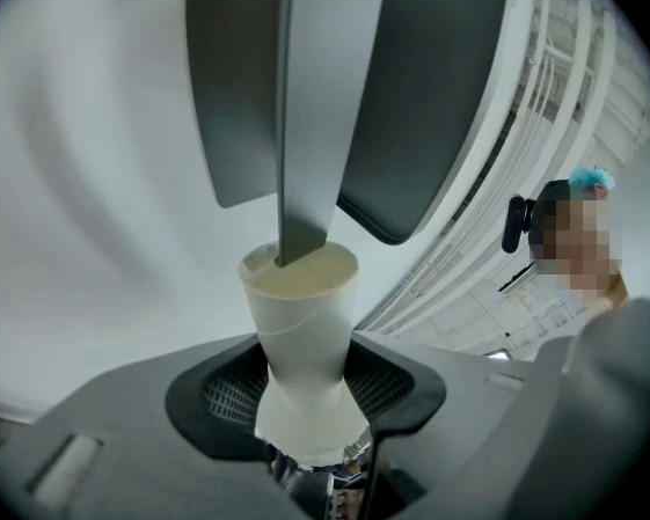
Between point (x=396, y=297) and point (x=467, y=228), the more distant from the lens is point (x=396, y=297).
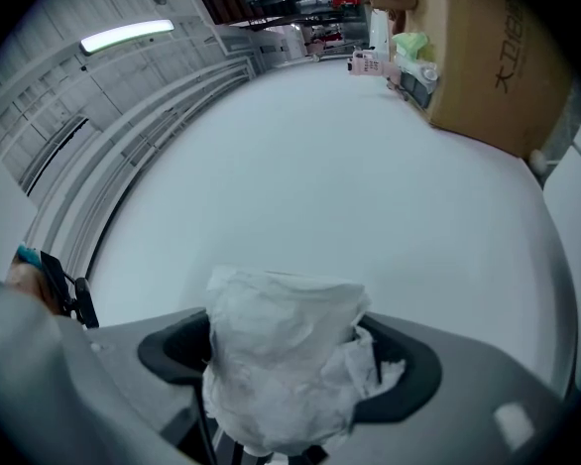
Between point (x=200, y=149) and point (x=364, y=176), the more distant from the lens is point (x=200, y=149).
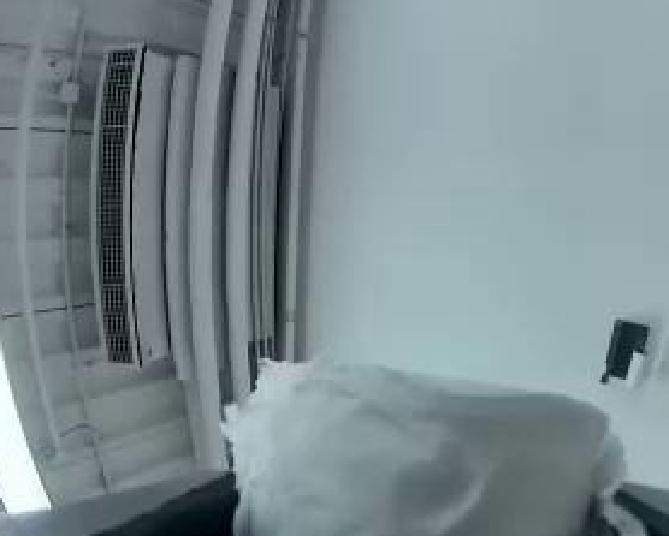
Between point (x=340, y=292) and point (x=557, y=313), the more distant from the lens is point (x=340, y=292).
